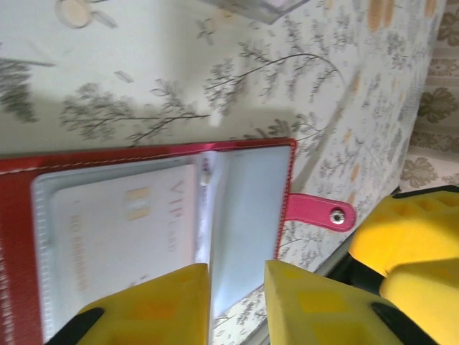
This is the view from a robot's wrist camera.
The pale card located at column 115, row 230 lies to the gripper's left.
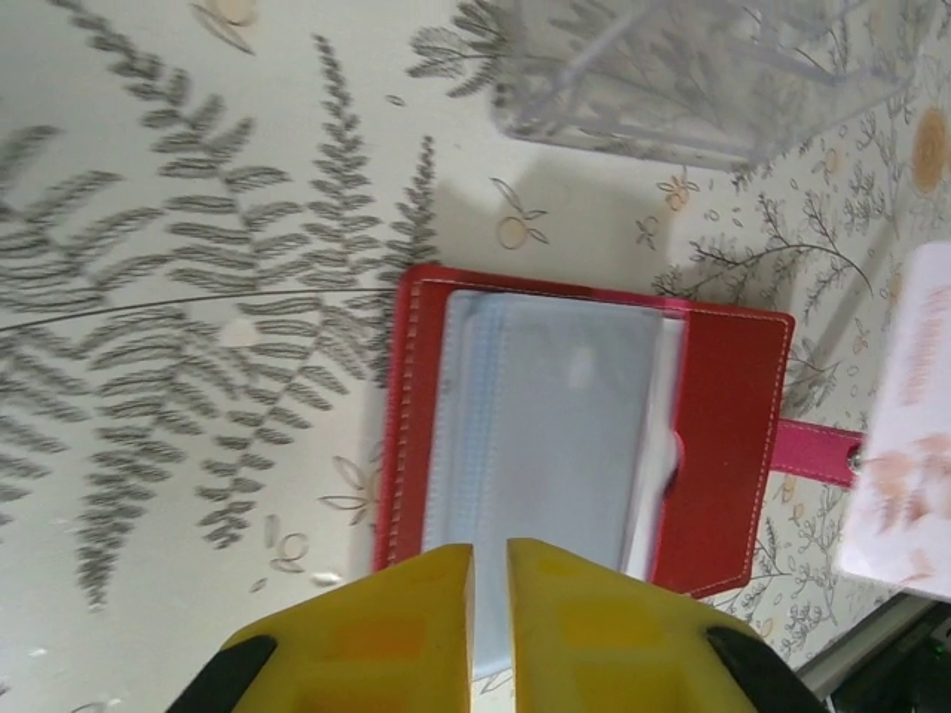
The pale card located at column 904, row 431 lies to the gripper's right.
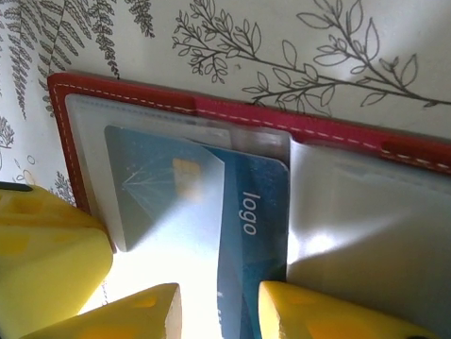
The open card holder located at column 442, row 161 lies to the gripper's right.
